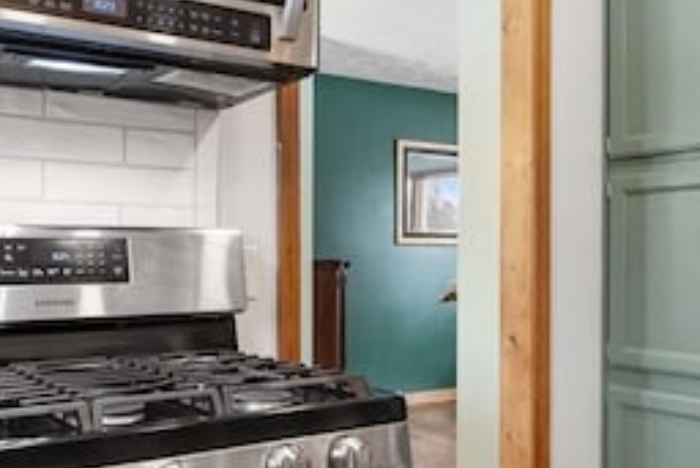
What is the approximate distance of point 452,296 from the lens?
6443 mm

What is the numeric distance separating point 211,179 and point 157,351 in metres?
0.40

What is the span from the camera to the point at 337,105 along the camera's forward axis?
235 inches

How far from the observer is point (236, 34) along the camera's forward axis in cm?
150

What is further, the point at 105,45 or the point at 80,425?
the point at 105,45

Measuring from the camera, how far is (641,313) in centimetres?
246

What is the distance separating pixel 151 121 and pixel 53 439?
3.00ft

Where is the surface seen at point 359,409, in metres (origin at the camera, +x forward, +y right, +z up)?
(1.34, 0.02, -0.27)

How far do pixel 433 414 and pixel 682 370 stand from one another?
382 cm

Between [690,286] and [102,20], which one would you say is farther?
[690,286]

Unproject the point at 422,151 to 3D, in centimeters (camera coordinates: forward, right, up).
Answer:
(637, 53, 59)

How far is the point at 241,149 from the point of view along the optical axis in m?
1.96

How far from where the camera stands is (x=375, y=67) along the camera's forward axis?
5766mm

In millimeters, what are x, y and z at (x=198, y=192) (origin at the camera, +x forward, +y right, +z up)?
(1892, -320, 85)

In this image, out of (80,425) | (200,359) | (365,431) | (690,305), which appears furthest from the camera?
(690,305)

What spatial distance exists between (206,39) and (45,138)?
17.7 inches

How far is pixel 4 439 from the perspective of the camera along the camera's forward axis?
1.06 meters

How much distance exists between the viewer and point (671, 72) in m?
2.40

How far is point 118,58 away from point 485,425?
2.39m

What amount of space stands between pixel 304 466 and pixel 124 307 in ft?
1.92

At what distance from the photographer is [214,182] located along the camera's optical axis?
191 cm

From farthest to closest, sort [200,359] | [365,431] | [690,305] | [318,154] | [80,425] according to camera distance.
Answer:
[318,154] → [690,305] → [200,359] → [365,431] → [80,425]

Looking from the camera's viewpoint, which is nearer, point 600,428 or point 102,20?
point 102,20
